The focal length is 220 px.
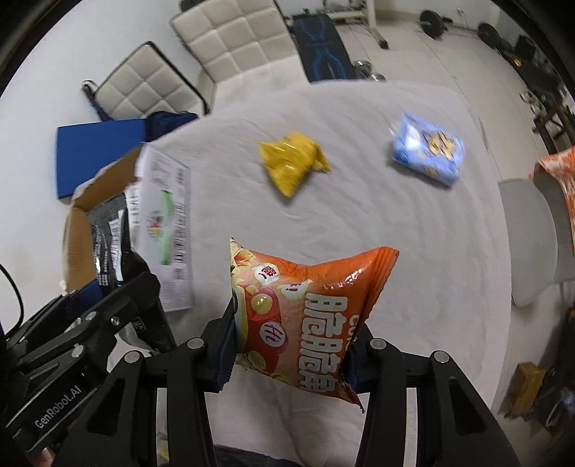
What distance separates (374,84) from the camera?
0.272 metres

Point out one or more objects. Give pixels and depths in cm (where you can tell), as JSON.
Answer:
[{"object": "yellow packet", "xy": [293, 163], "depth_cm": 26.6}, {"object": "light blue packet", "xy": [427, 154], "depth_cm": 22.2}, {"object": "box", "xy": [77, 237]}, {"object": "grey chair", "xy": [532, 237]}, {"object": "orange puffed chip bag", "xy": [309, 316], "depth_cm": 7.8}]

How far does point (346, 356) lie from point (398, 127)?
31.2 centimetres

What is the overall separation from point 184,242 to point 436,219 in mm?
370

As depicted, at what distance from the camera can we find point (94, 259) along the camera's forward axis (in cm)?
10.3

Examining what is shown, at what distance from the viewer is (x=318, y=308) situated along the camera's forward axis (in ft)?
0.251

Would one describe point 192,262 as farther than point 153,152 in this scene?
Yes

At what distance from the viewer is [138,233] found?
0.238m

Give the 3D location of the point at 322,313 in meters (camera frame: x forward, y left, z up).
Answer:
(0.076, -0.014, -0.025)

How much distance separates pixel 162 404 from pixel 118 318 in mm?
419

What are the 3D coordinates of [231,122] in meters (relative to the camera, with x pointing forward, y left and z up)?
(0.332, 0.090, 0.208)

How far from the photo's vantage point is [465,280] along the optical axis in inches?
8.43

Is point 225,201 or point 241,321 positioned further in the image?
point 225,201

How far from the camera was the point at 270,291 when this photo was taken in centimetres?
8.5

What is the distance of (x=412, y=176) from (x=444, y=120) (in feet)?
0.425

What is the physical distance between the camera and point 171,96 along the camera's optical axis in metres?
0.721

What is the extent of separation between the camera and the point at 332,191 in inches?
11.08

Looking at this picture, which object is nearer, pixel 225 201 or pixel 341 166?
pixel 341 166
